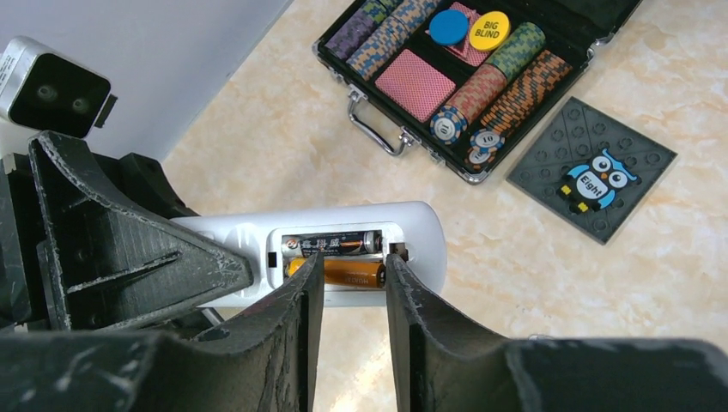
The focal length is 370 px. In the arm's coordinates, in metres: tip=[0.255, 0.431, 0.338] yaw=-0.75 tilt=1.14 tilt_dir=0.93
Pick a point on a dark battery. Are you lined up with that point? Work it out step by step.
Dark battery: pixel (333, 245)
Going straight down, the gripper lands at: (356, 260)
Gap right in the image ≈ -0.010 m
Gap up in the image ≈ 0.007 m
Image right, in the arm's axes = (cos(yaw), sin(yaw)) = (cos(-0.75), sin(-0.75)) = (0.732, -0.682)
Image up, in the arm's axes = (-sin(yaw), cos(yaw)) = (0.682, 0.732)
Move = gap right × image right + gap up × image up = -0.010 × (0.732, -0.682) + 0.007 × (0.682, 0.732) = (-0.003, 0.012) m
New position = tip + move = (0.255, 0.431) + (-0.003, 0.012) = (0.252, 0.443) m
Distance to move = √((-0.003)² + 0.012²) = 0.012 m
Lined up (within 0.02 m)? 0.012 < 0.02, so yes
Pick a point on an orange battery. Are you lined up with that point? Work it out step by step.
Orange battery: pixel (350, 275)
Going straight down, the gripper lands at: (356, 260)
Gap right in the image ≈ -0.003 m
Gap up in the image ≈ -0.006 m
Image right, in the arm's axes = (cos(yaw), sin(yaw)) = (cos(-0.75), sin(-0.75)) = (0.732, -0.682)
Image up, in the arm's axes = (-sin(yaw), cos(yaw)) = (0.682, 0.732)
Move = gap right × image right + gap up × image up = -0.003 × (0.732, -0.682) + (-0.006) × (0.682, 0.732) = (-0.006, -0.002) m
New position = tip + move = (0.255, 0.431) + (-0.006, -0.002) = (0.249, 0.429) m
Distance to move = √((-0.006)² + (-0.002)²) = 0.006 m
Lined up (within 0.02 m)? 0.006 < 0.02, so yes
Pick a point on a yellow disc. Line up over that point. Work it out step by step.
Yellow disc: pixel (489, 30)
Going straight down, the gripper lands at: (356, 260)
Gap right in the image ≈ 0.101 m
Gap up in the image ≈ 0.313 m
Image right, in the arm's axes = (cos(yaw), sin(yaw)) = (cos(-0.75), sin(-0.75)) = (0.732, -0.682)
Image up, in the arm's axes = (-sin(yaw), cos(yaw)) = (0.682, 0.732)
Move = gap right × image right + gap up × image up = 0.101 × (0.732, -0.682) + 0.313 × (0.682, 0.732) = (0.287, 0.160) m
New position = tip + move = (0.255, 0.431) + (0.287, 0.160) = (0.542, 0.591) m
Distance to move = √(0.287² + 0.160²) = 0.329 m
Already lined up (within 0.02 m)? 0.329 ≥ 0.02, so no
